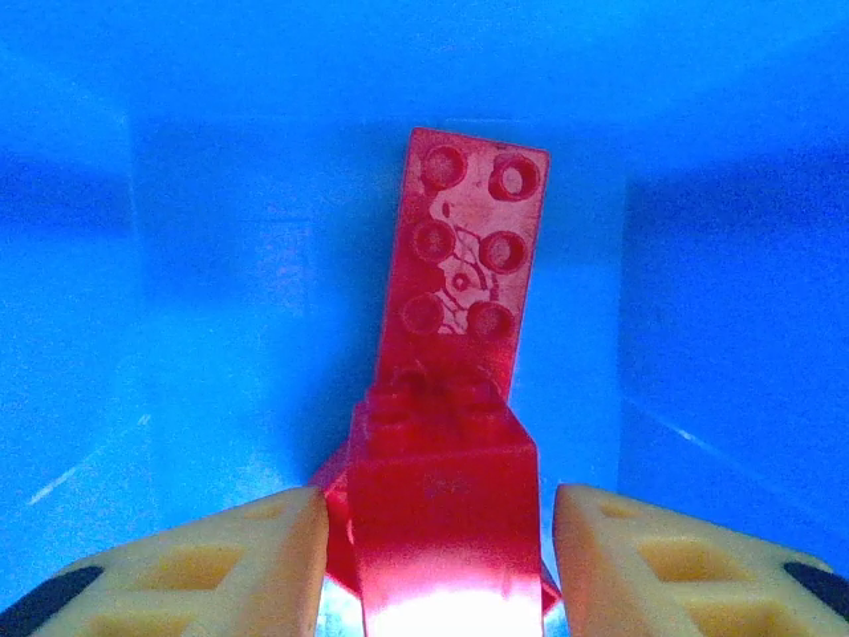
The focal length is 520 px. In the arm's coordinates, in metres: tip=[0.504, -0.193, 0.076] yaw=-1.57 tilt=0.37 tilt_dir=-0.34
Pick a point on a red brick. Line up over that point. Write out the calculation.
Red brick: pixel (445, 510)
Where the gripper would land: (438, 515)
Gap right in the image ≈ 0.000 m
Gap up in the image ≈ 0.005 m
Image right, in the arm's axes = (cos(yaw), sin(yaw)) = (cos(-1.57), sin(-1.57)) = (0.001, -1.000)
Image up, in the arm's axes = (-sin(yaw), cos(yaw)) = (1.000, 0.001)
Move = gap right × image right + gap up × image up = 0.000 × (0.001, -1.000) + 0.005 × (1.000, 0.001) = (0.005, 0.000) m
Goal = tip + move = (0.504, -0.193) + (0.005, 0.000) = (0.509, -0.193) m
Distance to move = √(0.005² + 0.000²) = 0.005 m
Lined up already (within 0.02 m)? 0.005 < 0.02, so yes
